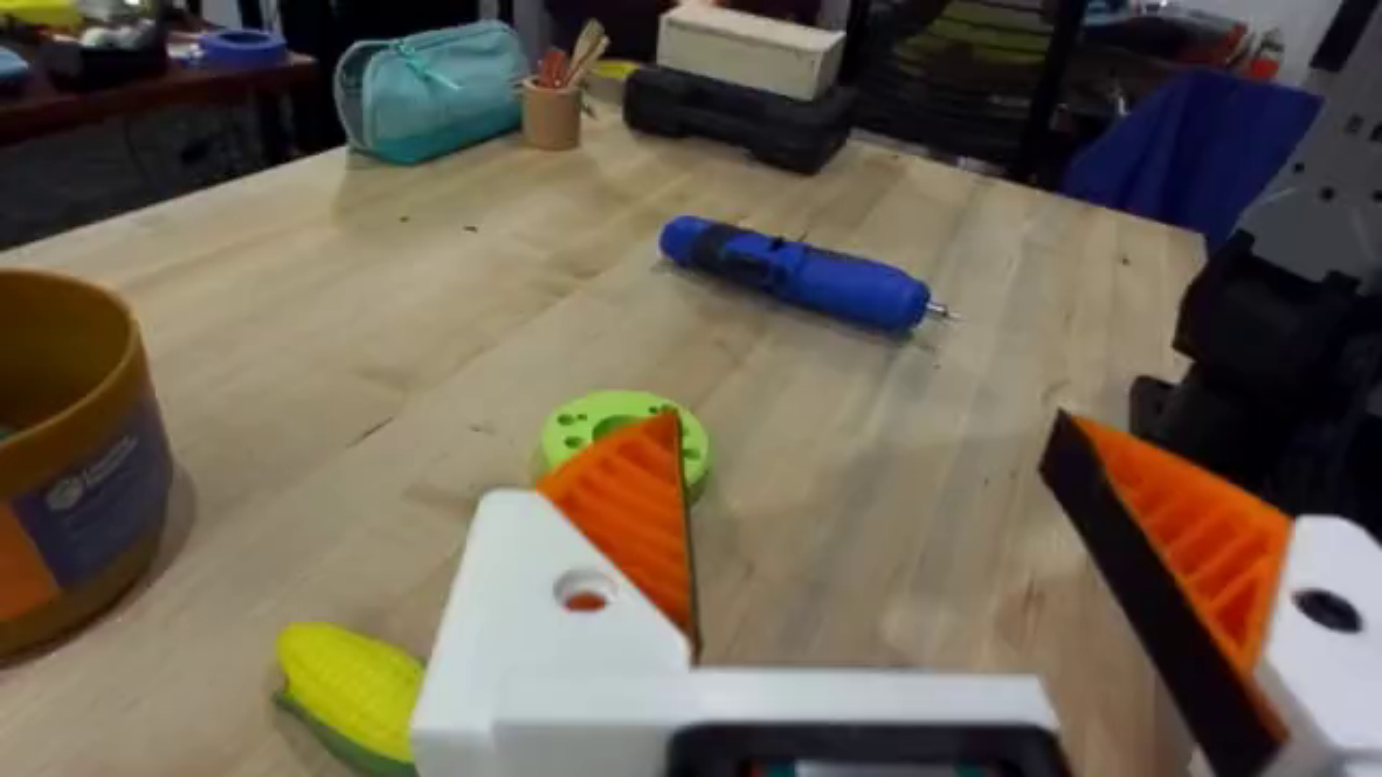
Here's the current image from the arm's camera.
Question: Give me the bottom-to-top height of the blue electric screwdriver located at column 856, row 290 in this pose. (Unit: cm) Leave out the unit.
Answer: 3.8

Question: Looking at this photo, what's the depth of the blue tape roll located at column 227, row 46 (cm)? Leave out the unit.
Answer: 129.4

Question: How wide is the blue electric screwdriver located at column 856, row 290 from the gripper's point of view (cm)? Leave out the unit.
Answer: 4.4

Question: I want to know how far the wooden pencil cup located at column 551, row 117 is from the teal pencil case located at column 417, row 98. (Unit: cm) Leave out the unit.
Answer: 13.3

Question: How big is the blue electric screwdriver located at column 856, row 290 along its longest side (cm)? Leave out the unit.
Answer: 23.4

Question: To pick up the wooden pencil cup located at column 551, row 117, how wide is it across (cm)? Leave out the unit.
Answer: 5.6

